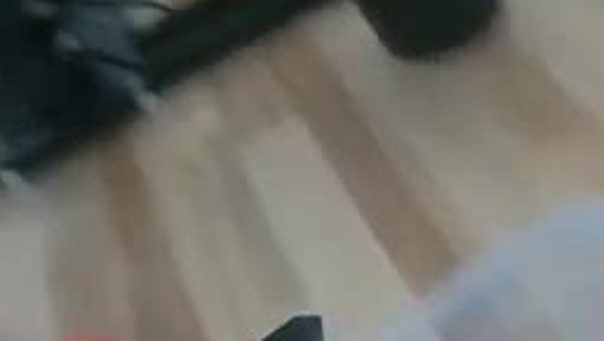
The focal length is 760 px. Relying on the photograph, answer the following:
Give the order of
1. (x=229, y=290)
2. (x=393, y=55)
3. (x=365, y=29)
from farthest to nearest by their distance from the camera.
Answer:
1. (x=365, y=29)
2. (x=393, y=55)
3. (x=229, y=290)

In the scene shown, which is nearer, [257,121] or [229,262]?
[229,262]

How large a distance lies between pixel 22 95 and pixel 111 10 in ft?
0.377

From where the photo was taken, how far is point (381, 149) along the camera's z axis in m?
0.430

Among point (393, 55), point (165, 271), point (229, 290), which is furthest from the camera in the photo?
point (393, 55)

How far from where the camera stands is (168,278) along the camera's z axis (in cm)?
42.6

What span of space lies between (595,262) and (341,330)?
14.1 centimetres

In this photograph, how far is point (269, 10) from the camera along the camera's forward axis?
56.8cm

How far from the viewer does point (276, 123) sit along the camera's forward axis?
0.490 m

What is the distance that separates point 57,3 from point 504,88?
0.817 ft

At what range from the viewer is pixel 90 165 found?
539 mm

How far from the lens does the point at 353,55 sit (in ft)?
1.676

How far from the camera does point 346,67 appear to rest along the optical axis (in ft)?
1.648

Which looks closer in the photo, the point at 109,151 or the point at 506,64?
the point at 506,64

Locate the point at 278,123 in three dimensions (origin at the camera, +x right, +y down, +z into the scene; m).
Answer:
(-0.013, -0.029, 0.489)

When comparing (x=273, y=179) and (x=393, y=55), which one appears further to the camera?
(x=393, y=55)

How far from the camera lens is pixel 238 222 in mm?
437

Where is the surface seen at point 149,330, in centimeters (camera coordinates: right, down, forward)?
(-7.7, 8.3, 40.3)

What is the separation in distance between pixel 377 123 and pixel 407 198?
7.0cm

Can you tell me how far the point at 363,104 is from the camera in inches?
18.43

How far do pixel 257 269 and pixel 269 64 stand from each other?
0.187 metres

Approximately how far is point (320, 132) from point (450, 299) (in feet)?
0.792

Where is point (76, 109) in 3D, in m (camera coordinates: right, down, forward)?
(-0.154, -0.042, 0.557)
